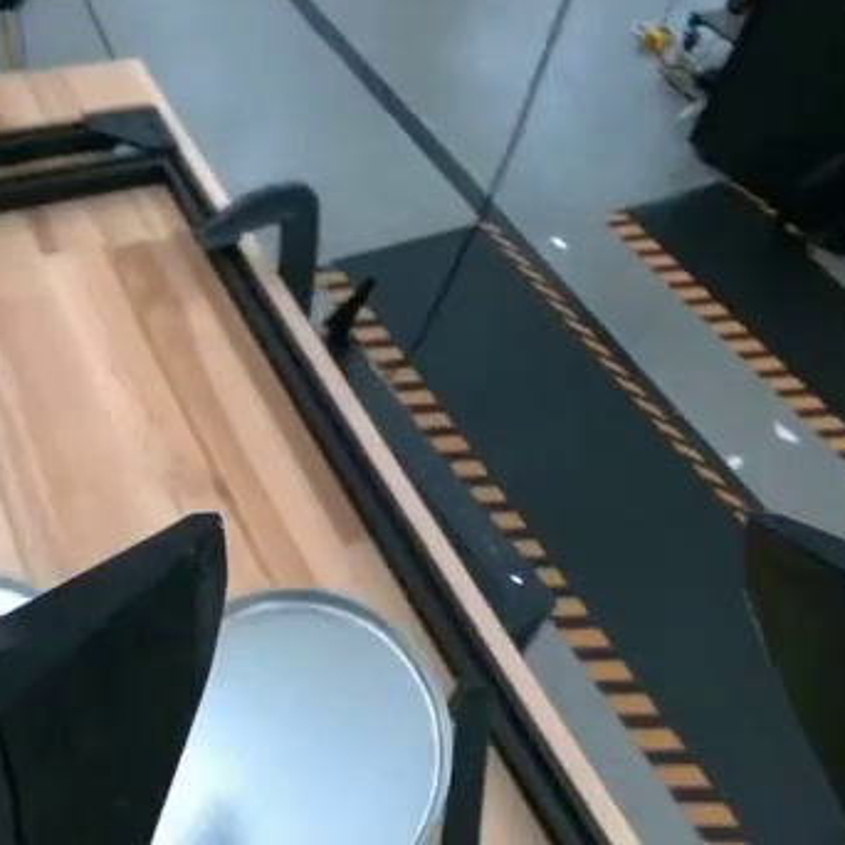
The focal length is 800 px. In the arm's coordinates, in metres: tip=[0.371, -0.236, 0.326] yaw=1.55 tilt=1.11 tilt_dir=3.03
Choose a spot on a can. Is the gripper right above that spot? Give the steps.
Can: pixel (315, 759)
Spot straight below the gripper: (404, 755)
Offset right in the image ≈ -0.019 m
Offset up in the image ≈ -0.001 m
Image right, in the arm's axes = (cos(yaw), sin(yaw)) = (cos(1.55), sin(1.55)) = (0.021, 1.000)
Image up, in the arm's axes = (-sin(yaw), cos(yaw)) = (-1.000, 0.021)
Move = offset right * image right + offset up * image up = -0.019 * (0.021, 1.000) + (-0.001) * (-1.000, 0.021) = (0.001, -0.019) m
New position = tip + move = (0.371, -0.236) + (0.001, -0.019) = (0.372, -0.255) m
Length of the move = sqrt(0.001^2 + (-0.019)^2) = 0.019 m
Lined up (within 0.02 m)? 0.019 < 0.02, so yes
